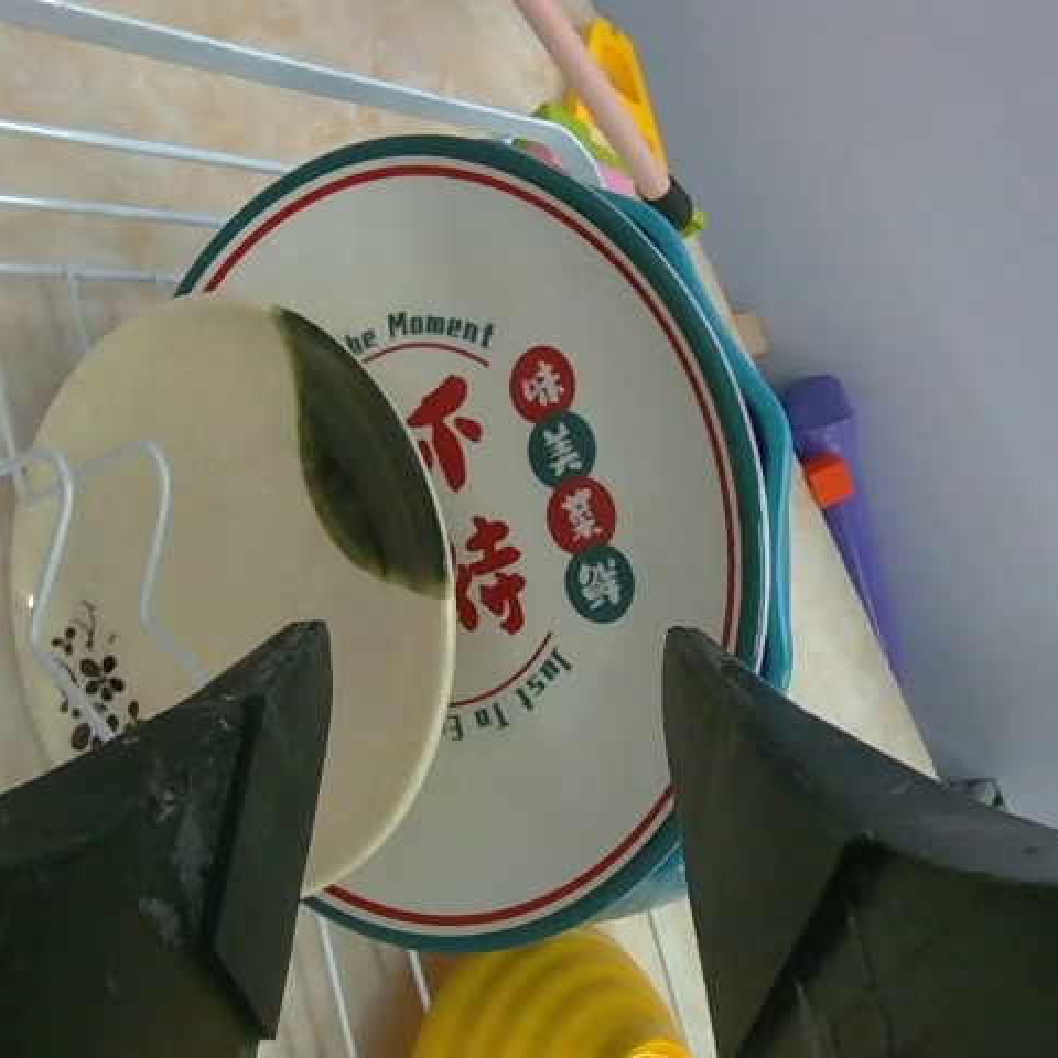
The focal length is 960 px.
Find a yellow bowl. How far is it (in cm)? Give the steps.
Pixel: (554, 997)
Endpoints: (439, 992), (655, 992)
Apparent size = 655 - 439 = 216 px
True size ~ 7.5 cm
Distance from the camera = focal length * true size / apparent size = 960 * 7.5 / 216 = 33.3 cm
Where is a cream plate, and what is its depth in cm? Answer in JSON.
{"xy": [300, 541], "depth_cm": 22.5}
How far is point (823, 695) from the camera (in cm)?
56.9
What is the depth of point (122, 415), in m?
0.244
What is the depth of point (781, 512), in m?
0.190
